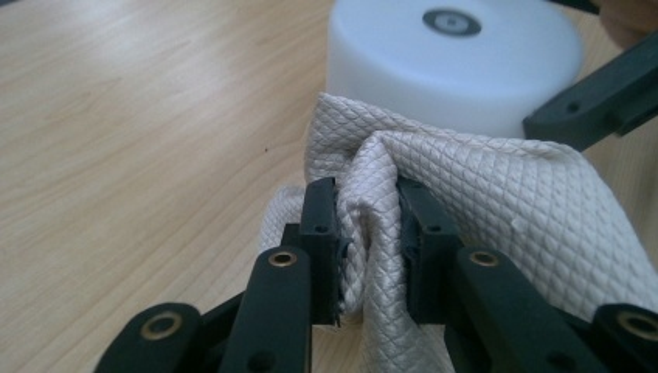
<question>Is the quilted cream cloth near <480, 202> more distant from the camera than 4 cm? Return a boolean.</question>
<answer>true</answer>
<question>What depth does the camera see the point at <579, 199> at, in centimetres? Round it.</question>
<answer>around 7 cm</answer>
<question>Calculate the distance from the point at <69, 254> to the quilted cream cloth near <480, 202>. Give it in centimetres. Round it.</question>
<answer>around 21 cm</answer>
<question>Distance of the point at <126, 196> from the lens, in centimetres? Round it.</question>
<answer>around 21 cm</answer>
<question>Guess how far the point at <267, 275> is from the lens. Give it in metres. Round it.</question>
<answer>around 0.07 m</answer>
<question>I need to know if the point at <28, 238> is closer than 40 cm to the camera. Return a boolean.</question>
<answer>true</answer>
